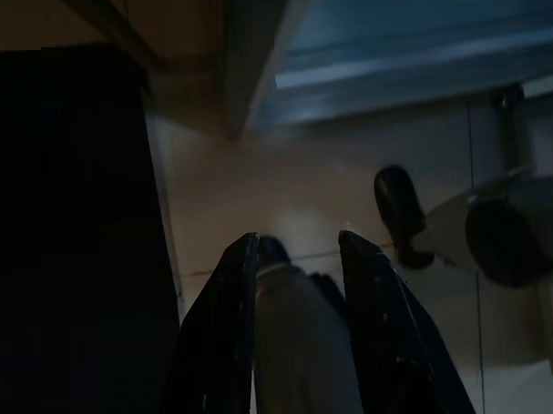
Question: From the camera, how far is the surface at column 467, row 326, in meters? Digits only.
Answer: 0.705

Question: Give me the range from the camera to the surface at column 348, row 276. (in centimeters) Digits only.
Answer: 10.1

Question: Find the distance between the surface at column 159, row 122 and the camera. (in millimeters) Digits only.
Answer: 623

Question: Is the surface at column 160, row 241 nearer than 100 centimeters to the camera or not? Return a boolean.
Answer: true

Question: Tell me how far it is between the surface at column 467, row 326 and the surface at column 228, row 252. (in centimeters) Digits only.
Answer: 75.0

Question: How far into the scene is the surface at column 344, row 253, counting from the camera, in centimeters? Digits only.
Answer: 10.7

